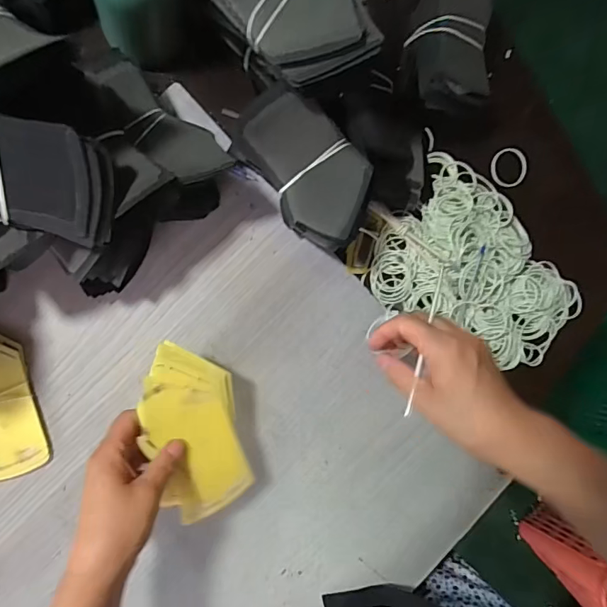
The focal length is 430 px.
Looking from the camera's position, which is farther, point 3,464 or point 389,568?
point 389,568

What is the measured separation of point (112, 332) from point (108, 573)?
0.731ft

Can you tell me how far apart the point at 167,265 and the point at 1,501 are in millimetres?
289

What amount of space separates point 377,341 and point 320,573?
27.6 cm

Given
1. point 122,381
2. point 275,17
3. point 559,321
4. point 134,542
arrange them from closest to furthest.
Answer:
point 134,542 < point 275,17 < point 122,381 < point 559,321

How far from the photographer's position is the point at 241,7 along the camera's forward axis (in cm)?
35.4

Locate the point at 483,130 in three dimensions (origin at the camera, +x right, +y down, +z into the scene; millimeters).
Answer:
(198, -190, 535)

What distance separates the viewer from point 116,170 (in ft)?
1.084

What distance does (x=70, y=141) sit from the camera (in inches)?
11.19

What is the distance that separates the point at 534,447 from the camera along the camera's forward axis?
0.316m

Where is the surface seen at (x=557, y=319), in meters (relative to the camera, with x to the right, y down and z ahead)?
(0.286, 0.022, 0.528)

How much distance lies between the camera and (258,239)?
0.457 metres

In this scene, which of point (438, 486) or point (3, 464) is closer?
point (3, 464)

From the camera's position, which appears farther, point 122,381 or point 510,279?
point 510,279

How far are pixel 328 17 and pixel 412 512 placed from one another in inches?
18.69

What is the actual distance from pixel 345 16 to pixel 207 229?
0.212 meters

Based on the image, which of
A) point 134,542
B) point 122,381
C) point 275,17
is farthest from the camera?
point 122,381

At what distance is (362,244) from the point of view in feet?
1.582

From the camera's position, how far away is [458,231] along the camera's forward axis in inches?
19.11

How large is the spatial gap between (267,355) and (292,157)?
19.4 cm

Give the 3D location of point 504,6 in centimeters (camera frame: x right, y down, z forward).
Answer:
(65.8, -98.0, 164.4)

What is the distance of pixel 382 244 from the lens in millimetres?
489

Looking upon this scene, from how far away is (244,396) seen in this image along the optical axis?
447 millimetres
